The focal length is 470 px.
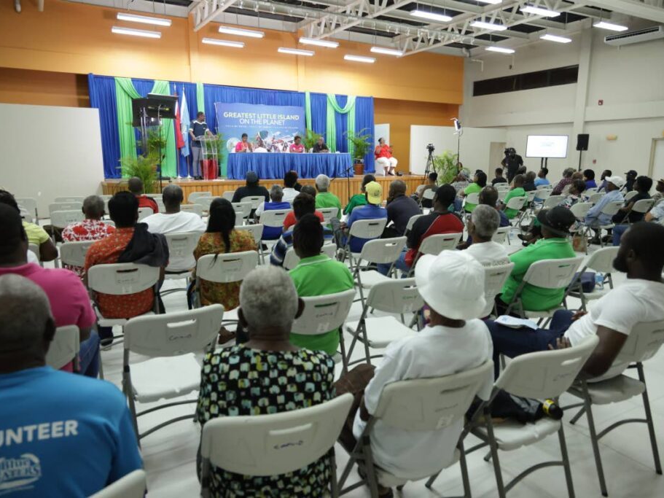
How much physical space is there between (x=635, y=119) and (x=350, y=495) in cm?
1492

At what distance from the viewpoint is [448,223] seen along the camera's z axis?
14.8 ft

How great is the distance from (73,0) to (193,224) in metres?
10.6

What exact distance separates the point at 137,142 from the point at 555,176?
13184mm

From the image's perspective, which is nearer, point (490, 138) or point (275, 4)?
point (275, 4)

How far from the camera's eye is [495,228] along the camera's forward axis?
323 cm

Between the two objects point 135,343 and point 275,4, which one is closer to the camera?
point 135,343

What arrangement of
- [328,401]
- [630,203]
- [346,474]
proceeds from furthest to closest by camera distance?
[630,203] > [346,474] > [328,401]

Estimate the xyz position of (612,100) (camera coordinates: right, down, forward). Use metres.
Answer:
(8.27, -4.38, 13.85)

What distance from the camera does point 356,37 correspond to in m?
15.9

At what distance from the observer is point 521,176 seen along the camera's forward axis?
8113mm

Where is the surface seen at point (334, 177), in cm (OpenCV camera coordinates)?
(6, -194, 1283)

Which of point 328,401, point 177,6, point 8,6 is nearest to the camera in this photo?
point 328,401

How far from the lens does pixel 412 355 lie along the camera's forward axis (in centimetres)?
165

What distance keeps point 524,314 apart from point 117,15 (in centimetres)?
1130

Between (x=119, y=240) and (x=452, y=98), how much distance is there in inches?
683

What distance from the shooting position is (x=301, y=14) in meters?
12.5

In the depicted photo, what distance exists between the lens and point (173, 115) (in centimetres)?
969

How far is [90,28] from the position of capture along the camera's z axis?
1183 centimetres

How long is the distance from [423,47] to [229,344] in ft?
47.4

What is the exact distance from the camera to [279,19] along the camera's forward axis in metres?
14.3

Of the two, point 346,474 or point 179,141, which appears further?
point 179,141

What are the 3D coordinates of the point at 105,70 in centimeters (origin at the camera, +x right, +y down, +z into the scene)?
(-582, -458, 1218)
